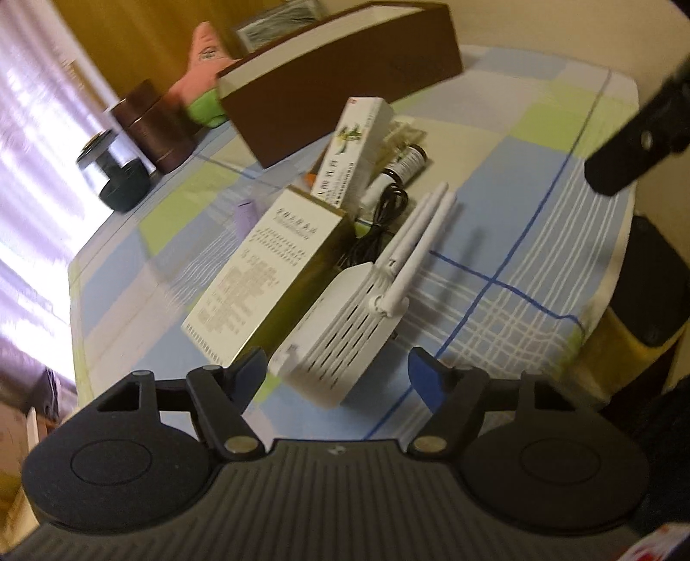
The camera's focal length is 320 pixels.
Operator: Where in the image do you see a gold-sided box, and how far from the camera (in centimeters)?
Robot: <268, 271>, 22.1 cm
Operator: Locate the open brown box and estimate the distance from the camera (centimeters).
Robot: <340, 73>, 34.7 cm
Operator: What distance is the surface at <287, 344> from the camera at?
Robot: 19.8 cm
Operator: Locate a white router and estimate the distance from the camera (centimeters).
Robot: <340, 327>, 17.0 cm
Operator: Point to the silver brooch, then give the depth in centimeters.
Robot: No silver brooch in this image
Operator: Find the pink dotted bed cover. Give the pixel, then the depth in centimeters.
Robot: Not in this picture
